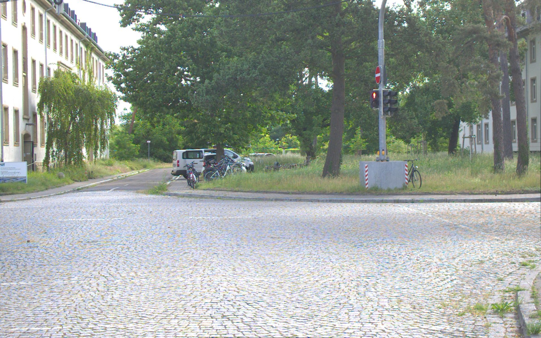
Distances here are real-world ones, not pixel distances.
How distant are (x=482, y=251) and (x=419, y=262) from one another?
182 centimetres

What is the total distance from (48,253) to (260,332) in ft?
24.4

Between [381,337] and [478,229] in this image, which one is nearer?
[381,337]

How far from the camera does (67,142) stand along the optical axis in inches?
2437

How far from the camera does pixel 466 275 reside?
39.6 feet

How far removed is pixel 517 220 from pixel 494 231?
9.74 feet

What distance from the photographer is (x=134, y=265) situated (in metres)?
12.9

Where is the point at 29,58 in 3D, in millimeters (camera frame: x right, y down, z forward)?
(-14425, -6434, 58223)

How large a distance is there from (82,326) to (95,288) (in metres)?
2.36

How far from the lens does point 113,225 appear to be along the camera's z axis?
20.0 meters

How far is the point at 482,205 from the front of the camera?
25694mm

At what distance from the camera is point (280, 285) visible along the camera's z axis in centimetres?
1094

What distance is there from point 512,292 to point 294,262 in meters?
3.48

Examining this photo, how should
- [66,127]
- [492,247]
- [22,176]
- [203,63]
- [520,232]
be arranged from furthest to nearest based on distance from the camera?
[66,127] → [203,63] → [22,176] → [520,232] → [492,247]

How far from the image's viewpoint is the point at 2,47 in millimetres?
51271

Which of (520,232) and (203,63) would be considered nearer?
(520,232)

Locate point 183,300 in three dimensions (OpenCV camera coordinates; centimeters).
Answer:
(-87, 136, 986)

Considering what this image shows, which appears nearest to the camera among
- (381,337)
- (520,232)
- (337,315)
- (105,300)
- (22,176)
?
(381,337)

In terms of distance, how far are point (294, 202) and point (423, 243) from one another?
12.2 meters

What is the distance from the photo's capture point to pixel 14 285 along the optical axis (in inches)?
447

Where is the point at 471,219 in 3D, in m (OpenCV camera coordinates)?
(4.43, 1.17, 21.06)

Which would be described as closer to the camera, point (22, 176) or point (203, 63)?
point (22, 176)

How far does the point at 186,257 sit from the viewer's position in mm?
13609
